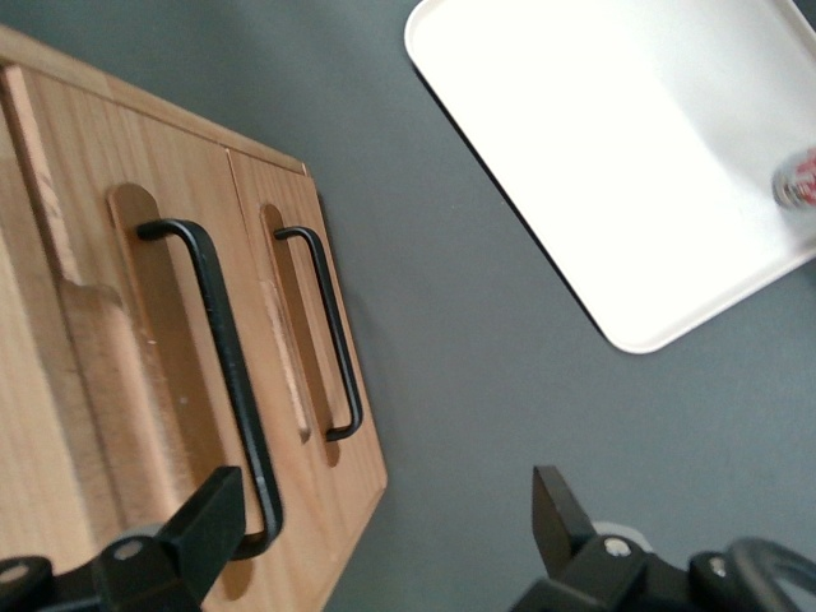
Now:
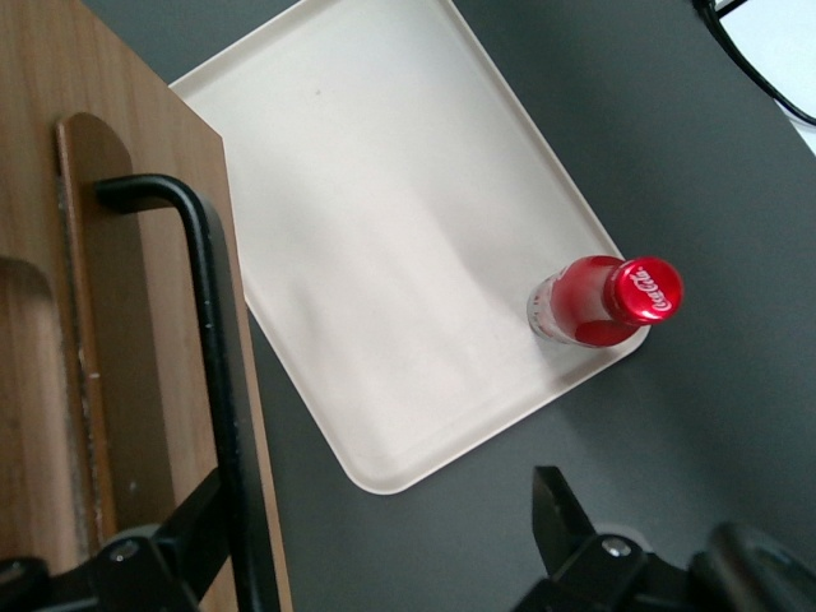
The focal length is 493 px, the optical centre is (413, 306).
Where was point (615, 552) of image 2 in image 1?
on the gripper
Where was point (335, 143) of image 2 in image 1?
[579, 42]
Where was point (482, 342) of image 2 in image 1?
[727, 217]
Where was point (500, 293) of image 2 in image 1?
[744, 171]
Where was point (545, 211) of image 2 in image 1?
[793, 85]
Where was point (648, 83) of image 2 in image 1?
out of view
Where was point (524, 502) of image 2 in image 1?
[766, 355]
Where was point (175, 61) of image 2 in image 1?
out of view
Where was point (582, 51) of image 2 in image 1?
out of view
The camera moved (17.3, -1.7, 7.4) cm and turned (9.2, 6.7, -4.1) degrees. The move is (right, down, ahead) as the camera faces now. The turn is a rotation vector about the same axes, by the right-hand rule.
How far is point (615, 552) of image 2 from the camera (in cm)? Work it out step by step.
Same point in image 1: it moves with the camera, so can't triangulate
Estimated depth: about 9.3 cm
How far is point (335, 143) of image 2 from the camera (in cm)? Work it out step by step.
Same point in image 1: (579, 42)
Lens distortion: small
Without the rotation = (579, 42) rotated by (-9.2, -6.7, 4.1) degrees = (522, 152)
Shift in x = 522 - 335 = 187 px
Pixels from centre = 522 - 413 = 109 px
Depth = (focal length * move right - pixels from centre * move ahead) / shift = (493 * 17.3 - 109 * 7.4) / 187 = (8528.9 - 806.6) / 187 = 7722.3 / 187 = 41.3 cm
